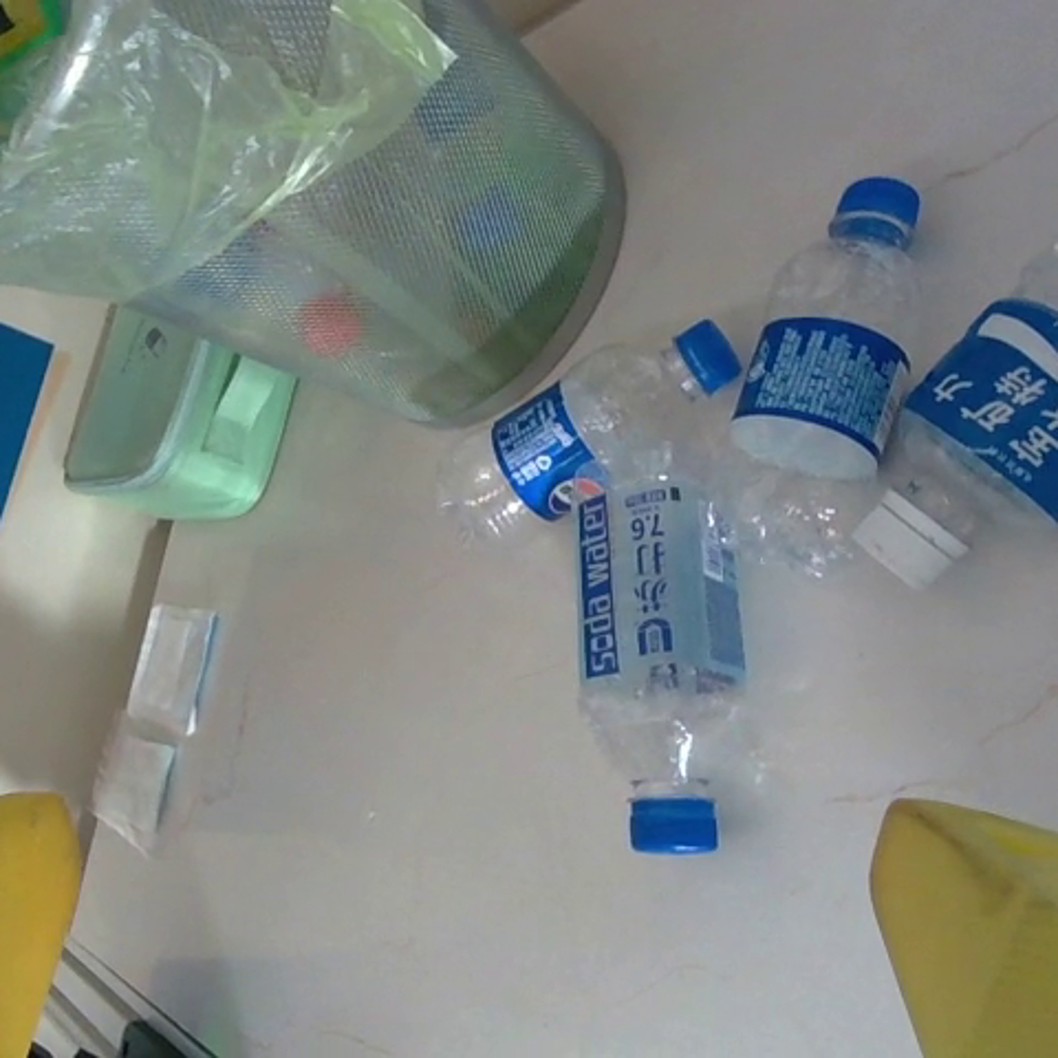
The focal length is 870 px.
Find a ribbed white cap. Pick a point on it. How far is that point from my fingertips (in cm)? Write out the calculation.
Where the fingertips would meet: at (475, 838), depth: about 9.4 cm
Ribbed white cap: at (915, 549), depth: about 27.9 cm
Forward = object depth - fingertip depth = 27.9 - 9.4 = 18.5 cm
Right of the fingertips: about 14.5 cm
Down from the fingertips: about -2.7 cm
Distance = sqrt(forward^2 + right^2 + down^2) = sqrt(18.5^2 + 14.5^2 + (-2.7)^2) = 23.7 cm
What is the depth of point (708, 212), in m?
0.440
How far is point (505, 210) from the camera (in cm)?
42.1
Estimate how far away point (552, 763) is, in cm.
41.1
